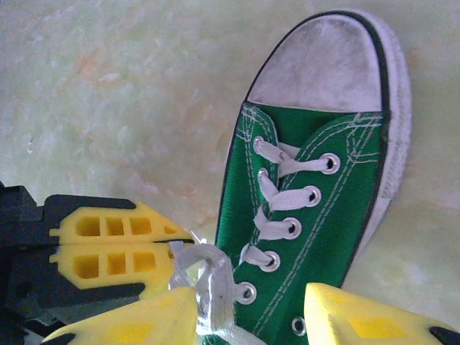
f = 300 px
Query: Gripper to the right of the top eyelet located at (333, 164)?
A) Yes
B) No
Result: B
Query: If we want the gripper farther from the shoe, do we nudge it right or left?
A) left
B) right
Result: A
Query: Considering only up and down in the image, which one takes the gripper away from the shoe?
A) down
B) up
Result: A
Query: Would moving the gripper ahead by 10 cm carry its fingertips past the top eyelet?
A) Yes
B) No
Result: A
